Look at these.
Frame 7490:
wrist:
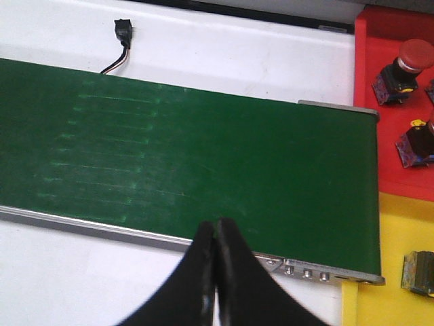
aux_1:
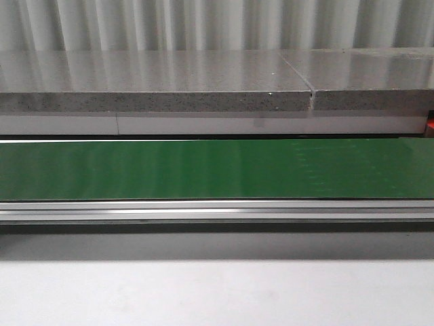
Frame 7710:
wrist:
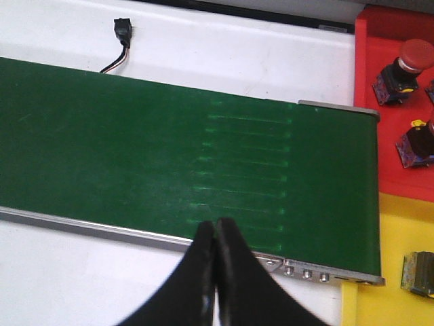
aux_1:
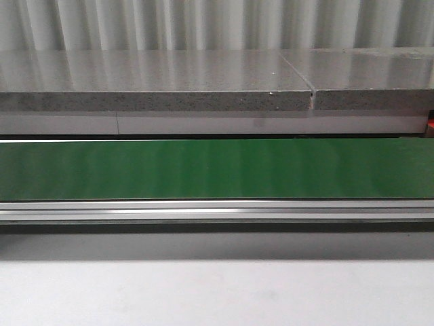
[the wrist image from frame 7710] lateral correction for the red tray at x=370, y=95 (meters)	0.18 to the right
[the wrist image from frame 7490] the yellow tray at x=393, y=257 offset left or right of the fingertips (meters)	0.17 to the right
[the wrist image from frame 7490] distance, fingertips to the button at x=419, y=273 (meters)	0.26
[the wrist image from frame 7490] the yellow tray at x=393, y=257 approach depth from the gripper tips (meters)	0.18
